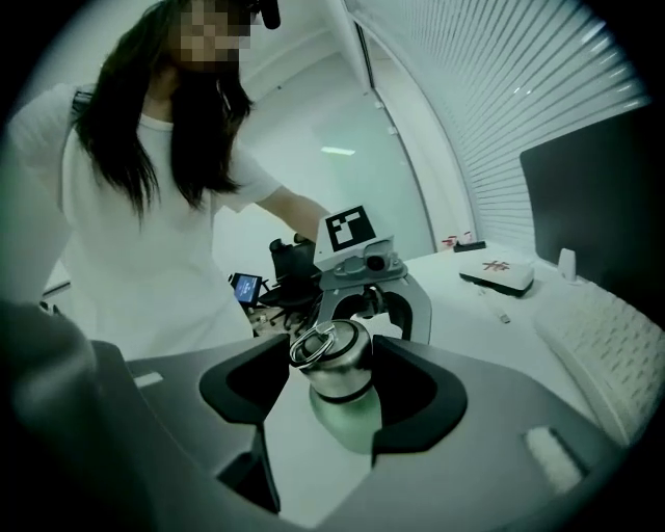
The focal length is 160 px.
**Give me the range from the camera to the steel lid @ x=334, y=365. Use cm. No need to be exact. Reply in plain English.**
Seen from the camera, the steel lid @ x=334, y=365 lies at a depth of 7 cm.

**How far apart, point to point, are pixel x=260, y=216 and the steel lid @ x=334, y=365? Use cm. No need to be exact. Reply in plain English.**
In the real scene, pixel x=260, y=216 and the steel lid @ x=334, y=365 are separated by 248 cm, point to point.

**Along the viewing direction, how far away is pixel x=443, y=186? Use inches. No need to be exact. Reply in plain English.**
The z-distance from the camera to pixel x=443, y=186 is 52 in.

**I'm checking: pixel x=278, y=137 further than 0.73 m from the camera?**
yes

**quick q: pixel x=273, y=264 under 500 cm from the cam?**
yes

